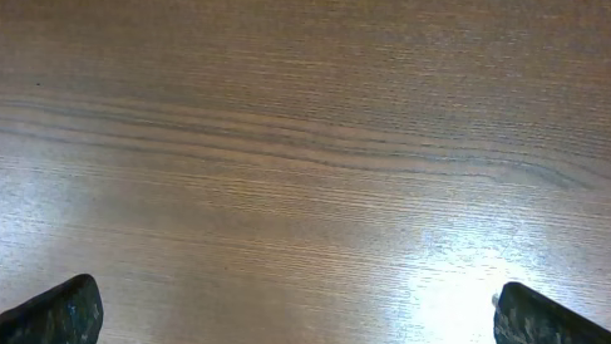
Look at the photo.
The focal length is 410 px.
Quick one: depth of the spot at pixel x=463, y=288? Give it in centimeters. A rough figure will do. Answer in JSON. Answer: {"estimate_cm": 31}
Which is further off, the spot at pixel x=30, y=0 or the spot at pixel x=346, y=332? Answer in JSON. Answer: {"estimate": "spot at pixel x=346, y=332"}
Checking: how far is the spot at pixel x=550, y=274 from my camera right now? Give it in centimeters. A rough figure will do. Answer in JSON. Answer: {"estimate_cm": 30}
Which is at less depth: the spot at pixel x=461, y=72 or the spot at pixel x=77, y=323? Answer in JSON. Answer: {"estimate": "spot at pixel x=77, y=323"}
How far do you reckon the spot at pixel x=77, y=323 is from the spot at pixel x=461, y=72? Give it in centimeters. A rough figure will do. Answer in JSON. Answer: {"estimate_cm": 24}
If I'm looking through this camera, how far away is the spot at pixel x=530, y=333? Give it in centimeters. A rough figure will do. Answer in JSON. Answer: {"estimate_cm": 8}
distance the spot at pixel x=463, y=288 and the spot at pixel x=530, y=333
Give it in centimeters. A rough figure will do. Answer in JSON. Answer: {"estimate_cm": 24}
